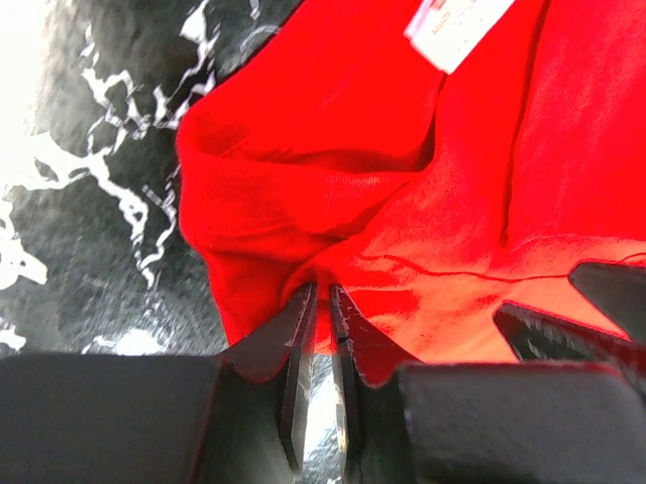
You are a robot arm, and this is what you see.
Query: what is distance of the spot at pixel [602, 285] to the camera
In cm, please. A rough figure will do.
Result: 16cm.
Query: Which is more close to camera, the spot at pixel [504, 217] or the spot at pixel [553, 346]?
Result: The spot at pixel [553, 346].
Query: Estimate depth: the spot at pixel [409, 61]. In cm, please. A rough figure will do.
Result: 12cm.
Query: Estimate the camera's range to the spot at pixel [62, 234]. In cm, please. A rough figure will do.
Result: 11cm.
Query: How far does the spot at pixel [375, 184] lie from the point of view of this shot? In cm, please. A rough figure will do.
Result: 13cm.
Query: Guess how far the spot at pixel [506, 119] is from the lens. In cm, please. A rough figure will do.
Result: 14cm.
Query: Calculate the distance from the spot at pixel [409, 61] to the spot at pixel [375, 184]. In cm, please. A rough figure will do.
Result: 4cm.
